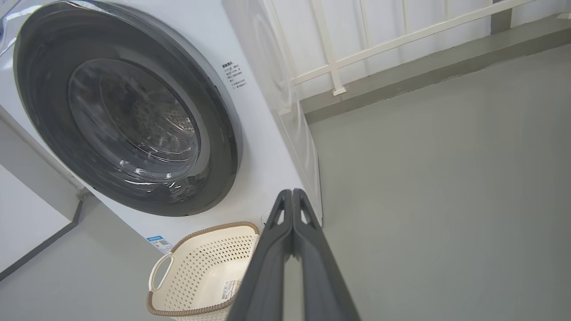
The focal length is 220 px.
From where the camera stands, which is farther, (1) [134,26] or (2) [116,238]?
(2) [116,238]

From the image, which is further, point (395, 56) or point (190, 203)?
point (395, 56)

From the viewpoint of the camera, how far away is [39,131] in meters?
0.433

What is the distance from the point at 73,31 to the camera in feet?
1.062

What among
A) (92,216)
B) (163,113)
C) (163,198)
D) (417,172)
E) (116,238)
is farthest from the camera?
(92,216)

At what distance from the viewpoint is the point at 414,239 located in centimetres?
47.5

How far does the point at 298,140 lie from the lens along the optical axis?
1.848 feet

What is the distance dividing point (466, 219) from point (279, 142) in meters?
0.437

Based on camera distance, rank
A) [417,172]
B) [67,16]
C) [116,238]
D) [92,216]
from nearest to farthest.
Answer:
[67,16] → [417,172] → [116,238] → [92,216]

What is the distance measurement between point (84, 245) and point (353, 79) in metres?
1.623

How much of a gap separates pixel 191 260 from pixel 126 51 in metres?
0.525

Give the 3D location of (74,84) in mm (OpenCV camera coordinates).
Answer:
(-411, -148, 410)

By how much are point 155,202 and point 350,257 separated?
0.485m

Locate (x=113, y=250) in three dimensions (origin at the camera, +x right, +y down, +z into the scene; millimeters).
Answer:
(-754, 400, 934)

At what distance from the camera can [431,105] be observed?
35.03 inches

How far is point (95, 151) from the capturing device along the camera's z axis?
1.641 ft

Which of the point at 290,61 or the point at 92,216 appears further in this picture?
the point at 92,216

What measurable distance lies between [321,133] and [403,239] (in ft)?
2.121

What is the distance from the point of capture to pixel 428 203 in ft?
1.743

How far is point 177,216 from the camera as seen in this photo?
552 millimetres

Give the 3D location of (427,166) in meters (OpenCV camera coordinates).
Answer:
(0.418, 0.019, 0.635)

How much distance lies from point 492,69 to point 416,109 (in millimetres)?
416

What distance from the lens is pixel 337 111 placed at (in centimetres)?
108.1
